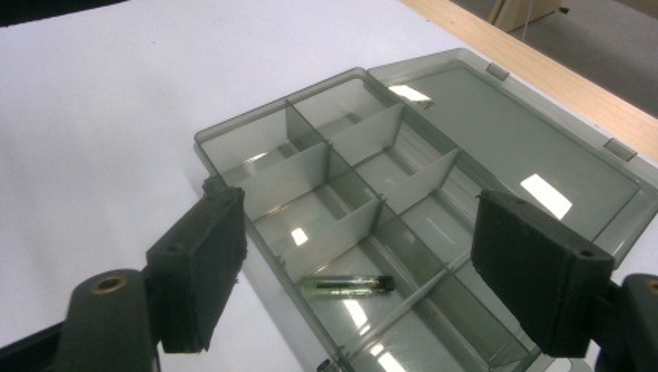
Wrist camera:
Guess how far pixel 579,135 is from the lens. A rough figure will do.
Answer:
272 millimeters.
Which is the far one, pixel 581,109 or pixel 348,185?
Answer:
Pixel 581,109.
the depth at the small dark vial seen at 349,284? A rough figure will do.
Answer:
191 millimeters.
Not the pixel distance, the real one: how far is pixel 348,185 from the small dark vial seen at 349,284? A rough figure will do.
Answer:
58 millimeters.
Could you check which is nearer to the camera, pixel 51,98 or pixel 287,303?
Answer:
Pixel 287,303.
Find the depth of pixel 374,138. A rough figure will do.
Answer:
235 millimeters.
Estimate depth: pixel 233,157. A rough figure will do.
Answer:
226 millimeters.
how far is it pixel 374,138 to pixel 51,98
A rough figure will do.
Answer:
258 millimeters.
